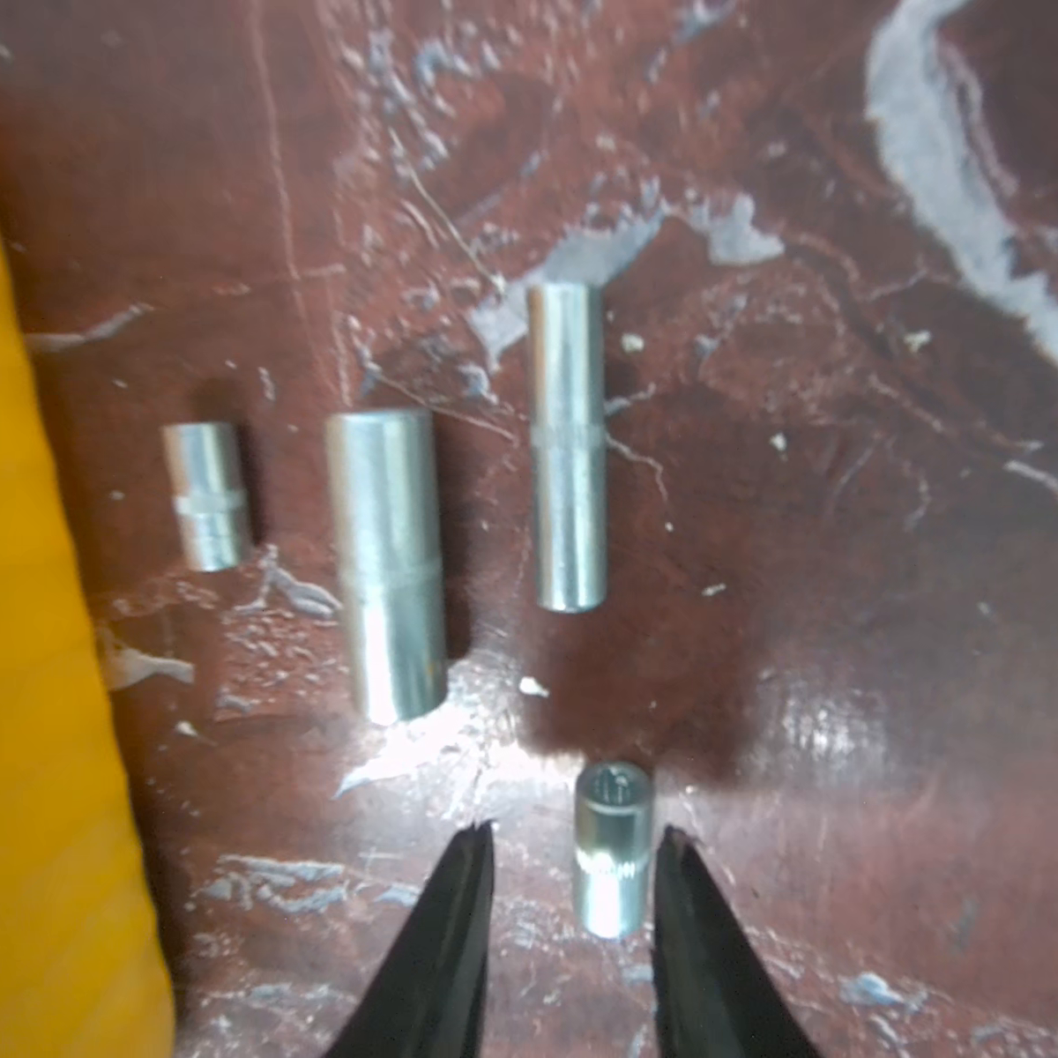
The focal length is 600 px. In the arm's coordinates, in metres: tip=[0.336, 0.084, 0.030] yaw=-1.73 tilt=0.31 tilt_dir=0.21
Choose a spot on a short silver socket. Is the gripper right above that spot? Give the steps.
Short silver socket: at (614, 852)
Spot straight below the gripper: (576, 822)
Gap right in the picture ≈ 0.007 m
Gap up in the picture ≈ -0.004 m
Picture right, in the arm's axes = (cos(yaw), sin(yaw)) = (cos(-1.73), sin(-1.73)) = (-0.159, -0.987)
Picture up, in the arm's axes = (-sin(yaw), cos(yaw)) = (0.987, -0.159)
Move = gap right × picture right + gap up × picture up = 0.007 × (-0.159, -0.987) + (-0.004) × (0.987, -0.159) = (-0.005, -0.006) m
Target = tip + move = (0.336, 0.084) + (-0.005, -0.006) = (0.331, 0.078) m
Length of the move = √((-0.005)² + (-0.006)²) = 0.008 m
Lined up (within 0.02 m)? 0.008 < 0.02, so yes
